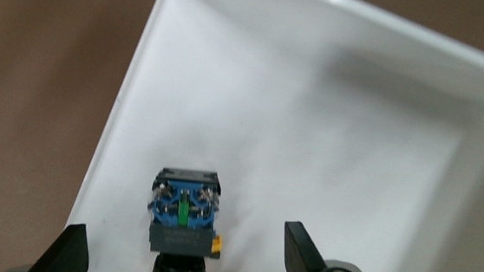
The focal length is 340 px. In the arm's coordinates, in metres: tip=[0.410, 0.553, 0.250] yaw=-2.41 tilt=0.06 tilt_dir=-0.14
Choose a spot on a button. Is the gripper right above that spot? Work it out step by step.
Button: at (182, 214)
Going straight down, the gripper lands at: (190, 211)
Error right in the image ≈ -0.004 m
Error up in the image ≈ -0.002 m
Image right, in the arm's axes = (cos(yaw), sin(yaw)) = (cos(-2.41), sin(-2.41)) = (-0.744, -0.668)
Image up, in the arm's axes = (-sin(yaw), cos(yaw)) = (0.668, -0.744)
Move = error right · image right + error up · image up = -0.004 · (-0.744, -0.668) + (-0.002) · (0.668, -0.744) = (0.002, 0.004) m
Target = tip + move = (0.410, 0.553) + (0.002, 0.004) = (0.412, 0.557) m
Distance to move = √(0.002² + 0.004²) = 0.004 m
Lined up (within 0.02 m)? 0.004 < 0.02, so yes
